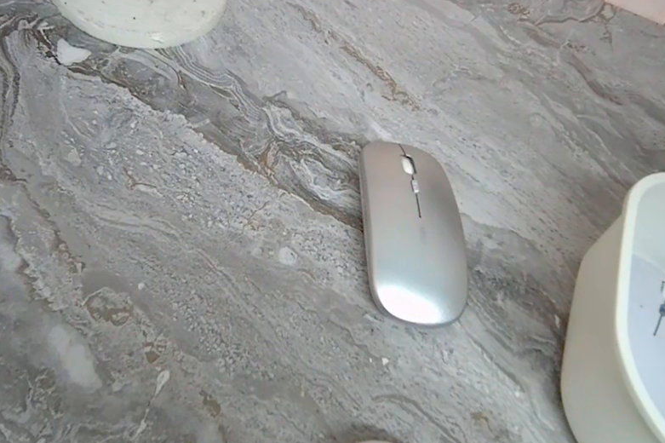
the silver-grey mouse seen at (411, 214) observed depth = 307 mm
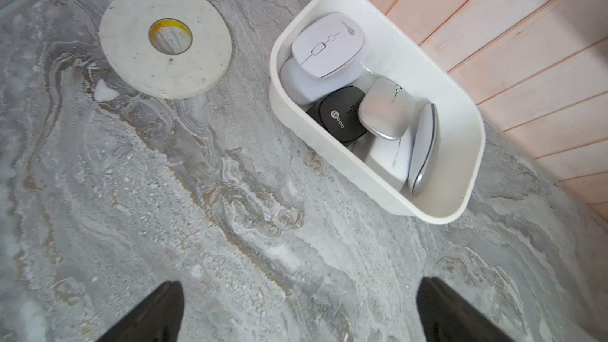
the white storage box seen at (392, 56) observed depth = 312 mm
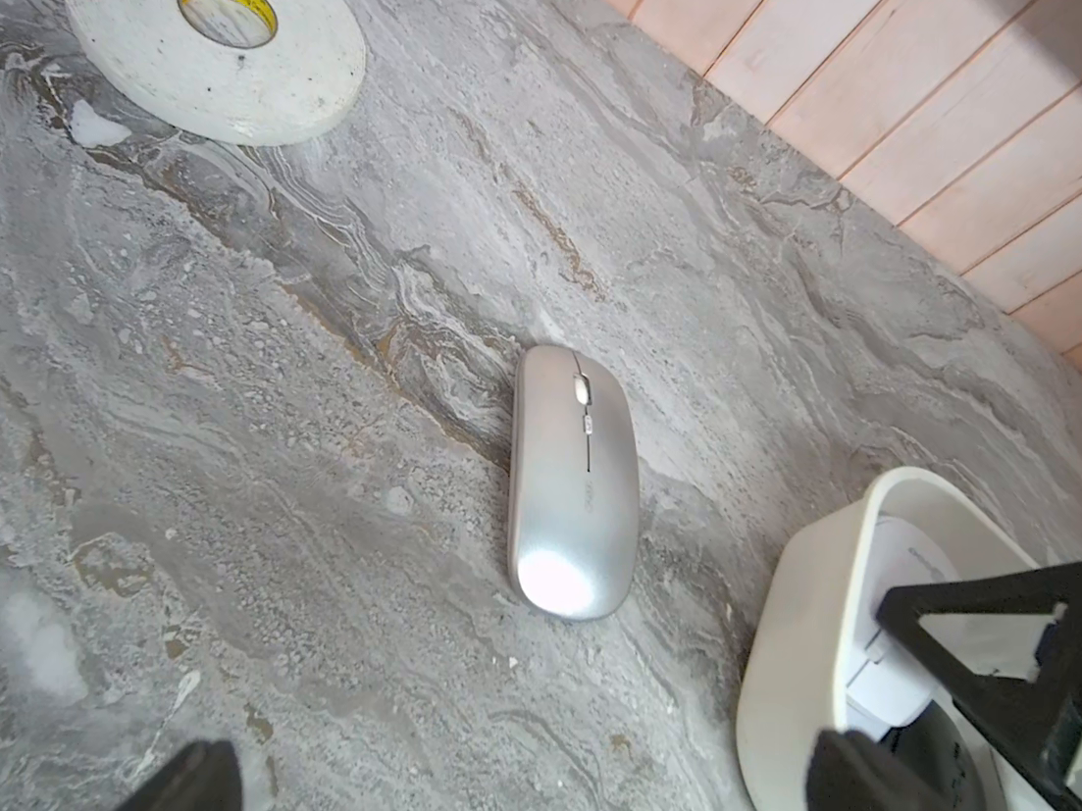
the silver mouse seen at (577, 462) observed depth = 260 mm
